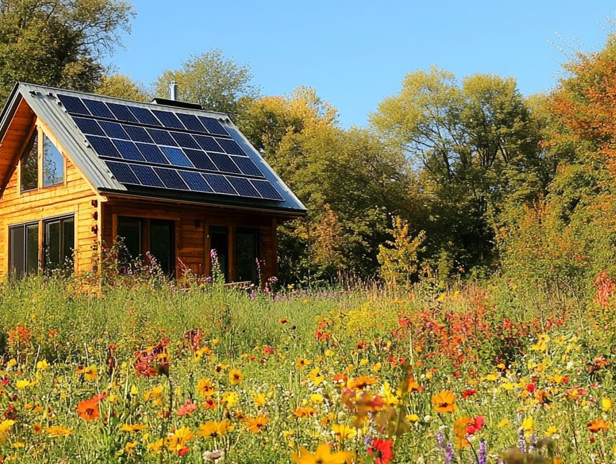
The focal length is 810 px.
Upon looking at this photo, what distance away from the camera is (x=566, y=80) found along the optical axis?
29.8 meters

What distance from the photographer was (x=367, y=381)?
2.29 meters

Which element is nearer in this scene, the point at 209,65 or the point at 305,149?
the point at 305,149

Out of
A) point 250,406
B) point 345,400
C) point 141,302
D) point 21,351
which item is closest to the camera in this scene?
point 345,400

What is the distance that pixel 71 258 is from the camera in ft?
61.9

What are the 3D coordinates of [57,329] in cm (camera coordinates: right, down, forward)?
(-275, 108, 894)

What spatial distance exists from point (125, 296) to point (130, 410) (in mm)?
8969

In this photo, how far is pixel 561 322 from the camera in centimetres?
872

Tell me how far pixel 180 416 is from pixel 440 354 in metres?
4.11

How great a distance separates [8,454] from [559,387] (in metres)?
3.39

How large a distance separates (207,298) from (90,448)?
7734 mm

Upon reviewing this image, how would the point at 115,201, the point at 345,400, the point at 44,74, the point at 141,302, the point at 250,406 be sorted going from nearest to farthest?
the point at 345,400 < the point at 250,406 < the point at 141,302 < the point at 115,201 < the point at 44,74

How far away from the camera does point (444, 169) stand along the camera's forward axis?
3885 cm

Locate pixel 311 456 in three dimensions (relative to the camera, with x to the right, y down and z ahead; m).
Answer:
(0.01, 0.42, 1.53)

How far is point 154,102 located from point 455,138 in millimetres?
19674

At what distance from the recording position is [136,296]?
11.5 metres

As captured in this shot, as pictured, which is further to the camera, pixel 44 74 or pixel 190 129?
pixel 44 74

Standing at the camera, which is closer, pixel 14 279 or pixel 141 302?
pixel 141 302

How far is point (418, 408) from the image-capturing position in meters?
4.22

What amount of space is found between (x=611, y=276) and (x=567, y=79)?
1707 centimetres

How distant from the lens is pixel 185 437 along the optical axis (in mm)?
2519

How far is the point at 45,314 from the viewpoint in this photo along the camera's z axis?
9809mm

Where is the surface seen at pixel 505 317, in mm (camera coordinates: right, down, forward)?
(2033, 876, 8342)
